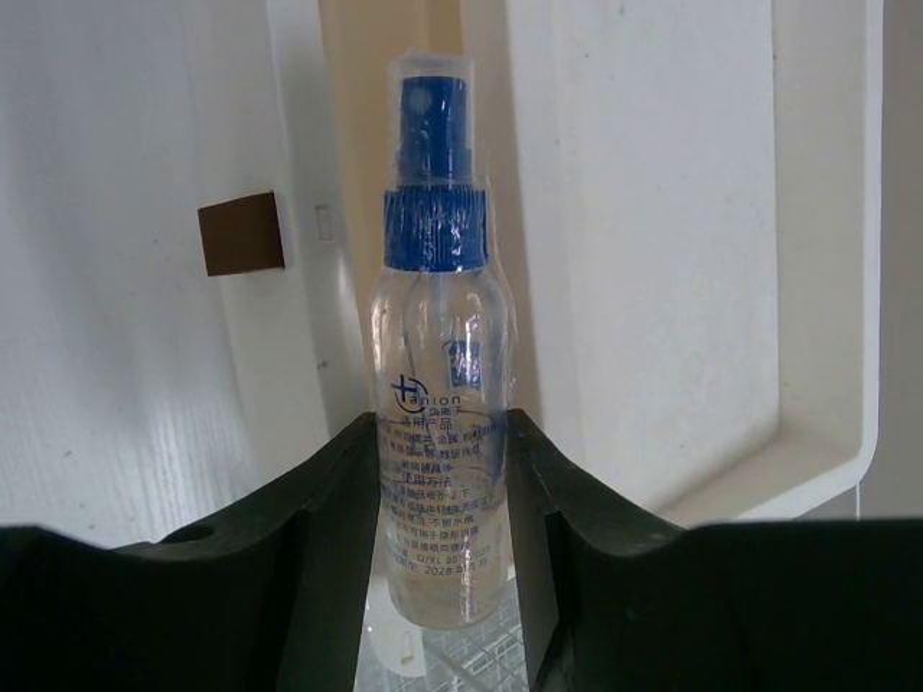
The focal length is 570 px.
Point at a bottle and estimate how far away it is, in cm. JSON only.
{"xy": [440, 310], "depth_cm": 11.7}
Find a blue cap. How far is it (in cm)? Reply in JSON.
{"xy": [434, 212], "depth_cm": 11.3}
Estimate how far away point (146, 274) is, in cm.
32.2
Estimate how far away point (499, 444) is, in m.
0.134
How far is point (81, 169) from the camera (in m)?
0.300
